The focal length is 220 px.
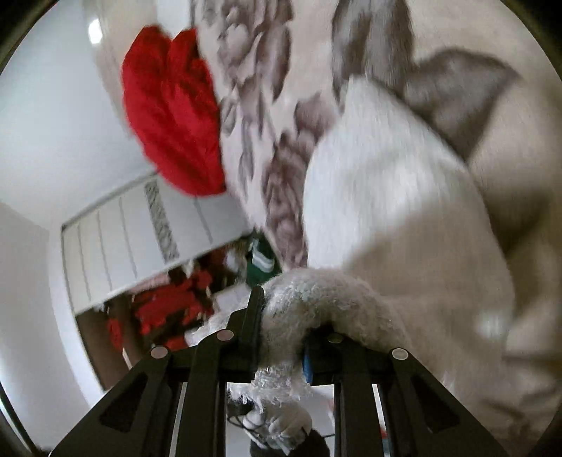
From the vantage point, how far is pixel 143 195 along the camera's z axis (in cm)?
177.2

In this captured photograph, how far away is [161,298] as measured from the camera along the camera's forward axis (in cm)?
168.2

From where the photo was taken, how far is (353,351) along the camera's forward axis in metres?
0.070

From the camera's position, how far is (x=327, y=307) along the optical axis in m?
0.090

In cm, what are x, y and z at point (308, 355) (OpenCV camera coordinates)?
(1.1, 4.6, 7.5)

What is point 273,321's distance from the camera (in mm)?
91

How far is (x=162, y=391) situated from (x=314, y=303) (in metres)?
0.071

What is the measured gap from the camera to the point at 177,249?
5.585 ft

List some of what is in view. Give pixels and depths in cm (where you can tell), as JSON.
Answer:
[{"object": "red cloth", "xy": [172, 116]}, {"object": "white wardrobe", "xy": [140, 239], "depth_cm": 166.3}]

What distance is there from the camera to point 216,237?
1774mm

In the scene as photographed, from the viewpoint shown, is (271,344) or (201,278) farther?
(201,278)

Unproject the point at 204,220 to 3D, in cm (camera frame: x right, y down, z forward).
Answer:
(-66.8, -16.2, 179.5)

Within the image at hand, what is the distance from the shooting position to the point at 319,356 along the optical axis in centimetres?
7.4

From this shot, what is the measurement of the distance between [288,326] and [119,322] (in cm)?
227.8

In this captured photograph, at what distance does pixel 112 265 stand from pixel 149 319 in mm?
611

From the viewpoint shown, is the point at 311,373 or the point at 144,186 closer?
the point at 311,373

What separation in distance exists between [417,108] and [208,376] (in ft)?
0.778

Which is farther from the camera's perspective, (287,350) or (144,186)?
(144,186)
